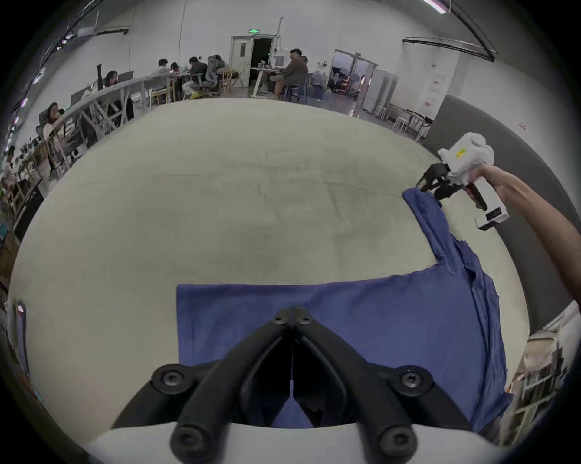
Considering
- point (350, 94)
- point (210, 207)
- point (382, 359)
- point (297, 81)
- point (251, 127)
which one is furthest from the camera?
point (350, 94)

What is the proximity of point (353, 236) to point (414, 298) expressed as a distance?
0.391ft

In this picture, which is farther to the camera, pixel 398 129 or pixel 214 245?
pixel 398 129

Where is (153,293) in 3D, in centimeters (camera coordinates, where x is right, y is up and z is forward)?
(-14.6, -6.5, 13.8)

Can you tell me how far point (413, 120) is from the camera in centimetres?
449.3

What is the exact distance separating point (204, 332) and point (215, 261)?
0.078 meters

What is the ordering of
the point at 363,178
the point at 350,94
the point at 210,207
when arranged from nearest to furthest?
the point at 210,207 → the point at 363,178 → the point at 350,94

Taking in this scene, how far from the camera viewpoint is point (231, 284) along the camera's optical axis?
16.4 cm

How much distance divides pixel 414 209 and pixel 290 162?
0.942 feet

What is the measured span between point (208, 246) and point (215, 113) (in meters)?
0.620

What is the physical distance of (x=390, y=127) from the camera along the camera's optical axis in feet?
13.519

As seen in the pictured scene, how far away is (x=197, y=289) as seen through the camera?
0.500 ft

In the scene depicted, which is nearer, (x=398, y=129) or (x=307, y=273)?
(x=307, y=273)

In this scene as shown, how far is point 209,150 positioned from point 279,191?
8.08 inches

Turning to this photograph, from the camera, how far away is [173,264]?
0.164 metres

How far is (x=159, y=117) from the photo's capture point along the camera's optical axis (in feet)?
1.645

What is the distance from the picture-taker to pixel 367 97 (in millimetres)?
4704

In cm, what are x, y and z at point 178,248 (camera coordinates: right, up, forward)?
(-13.3, -1.9, 17.7)

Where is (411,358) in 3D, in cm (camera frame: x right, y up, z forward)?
(14.2, -14.8, 13.3)

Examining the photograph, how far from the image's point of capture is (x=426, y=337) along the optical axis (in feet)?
0.459

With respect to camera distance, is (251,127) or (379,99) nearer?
(251,127)

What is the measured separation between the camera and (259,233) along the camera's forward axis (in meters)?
0.212
